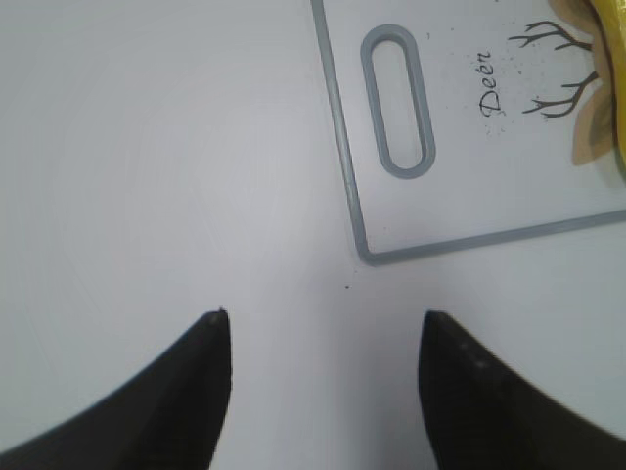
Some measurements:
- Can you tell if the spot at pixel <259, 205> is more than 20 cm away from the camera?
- Yes
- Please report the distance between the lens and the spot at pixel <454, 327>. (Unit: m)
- 0.108 m.
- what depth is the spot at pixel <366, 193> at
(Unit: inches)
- 13.6 in from the camera.
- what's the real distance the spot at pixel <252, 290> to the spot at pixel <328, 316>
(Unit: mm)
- roughly 59 mm
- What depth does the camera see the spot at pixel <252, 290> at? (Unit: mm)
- 354 mm from the camera.
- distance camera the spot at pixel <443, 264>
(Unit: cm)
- Roughly 35.0 cm.
